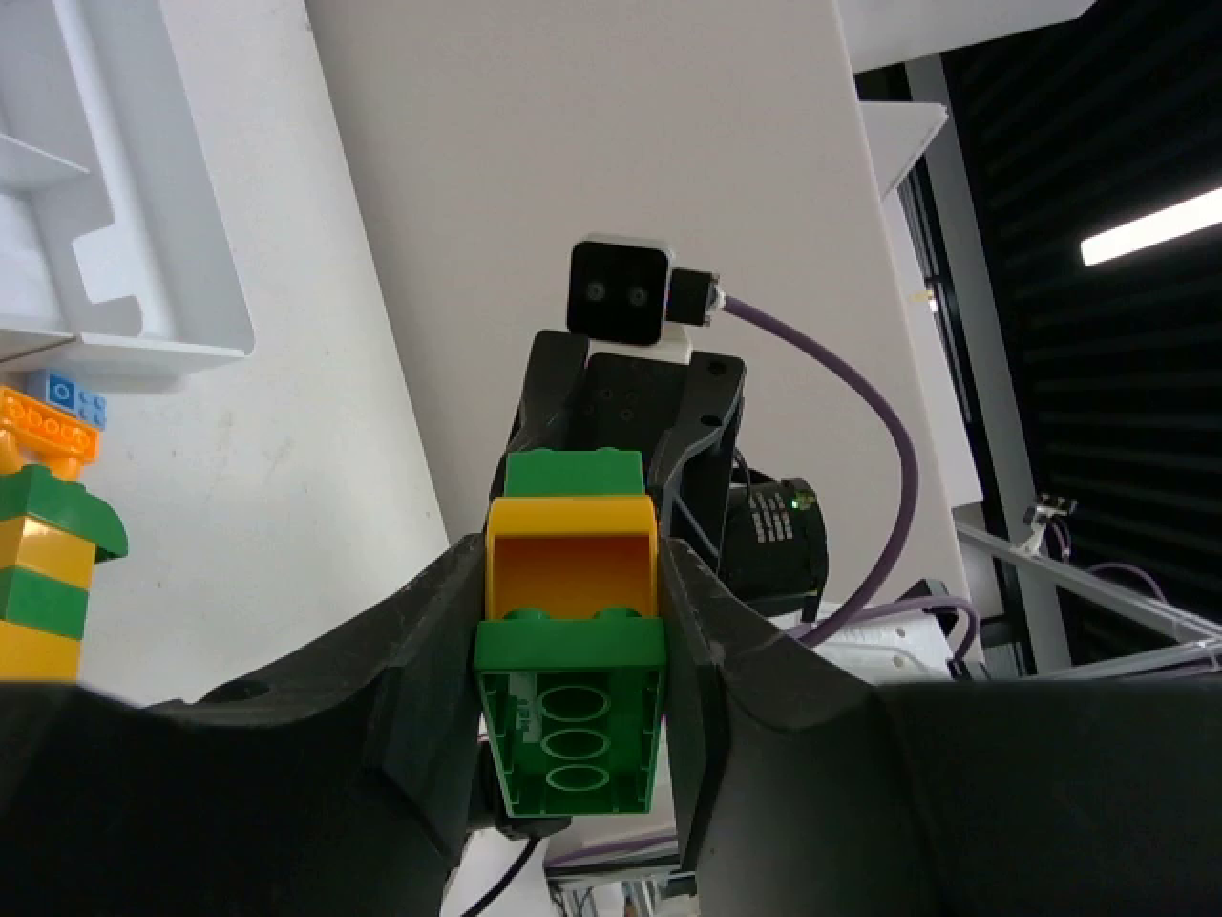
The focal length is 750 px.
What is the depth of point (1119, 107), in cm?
268.0
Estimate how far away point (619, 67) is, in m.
0.79
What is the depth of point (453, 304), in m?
0.82
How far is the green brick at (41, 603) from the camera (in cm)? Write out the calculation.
Physical size: about 1.7 cm
Endpoints: (35, 627), (48, 577)
Size in the image = sqrt((48 - 35)^2 + (627 - 577)^2) = 52 px
Distance = focal length * physical size / size in the image = 750 * 1.7 / 52 = 24.5 cm
